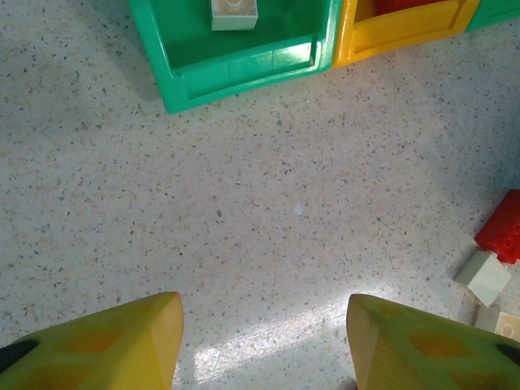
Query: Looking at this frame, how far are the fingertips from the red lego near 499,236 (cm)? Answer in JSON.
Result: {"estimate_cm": 28.1}
